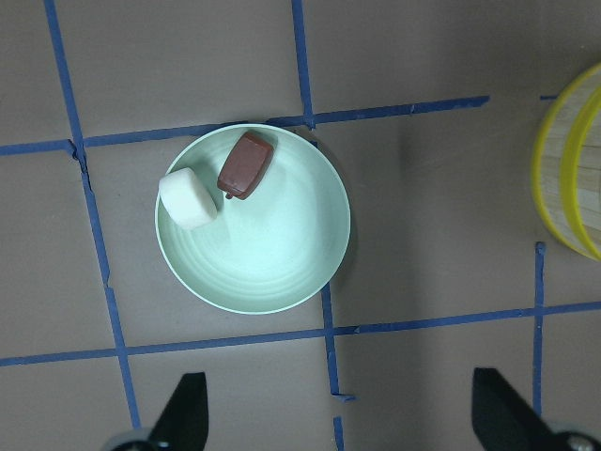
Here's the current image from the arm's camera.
Using depth, how far is the surface at (567,218) from the surface at (333,58)? I need it in cm. Answer: 26.4
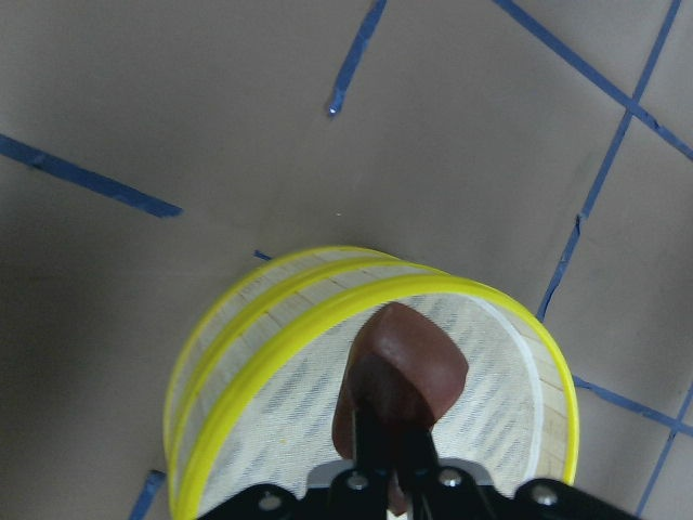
Using depth, how far is the surface at (614,282) from the surface at (296,223)? I need it in cm. Answer: 29.9
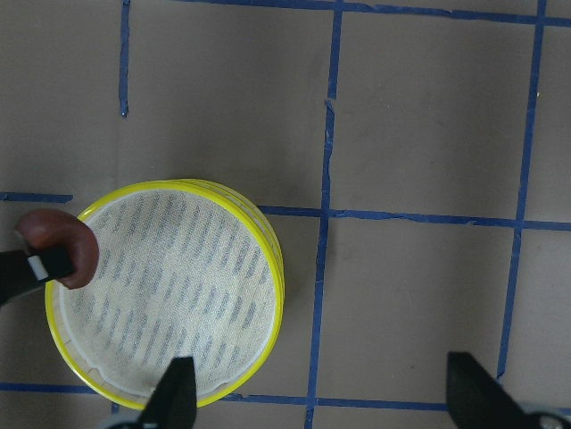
Using depth, how far is the surface at (459,133) from the surface at (401,135)? I need it in cm. Answer: 6.9
